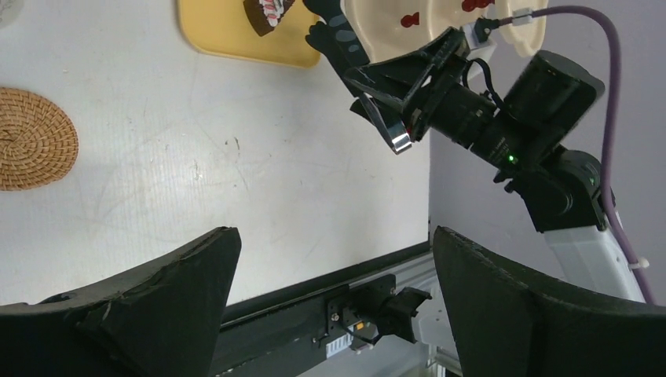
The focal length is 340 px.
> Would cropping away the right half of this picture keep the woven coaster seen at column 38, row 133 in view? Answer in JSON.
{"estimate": "yes"}
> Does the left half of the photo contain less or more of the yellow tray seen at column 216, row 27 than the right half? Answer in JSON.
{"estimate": "more"}
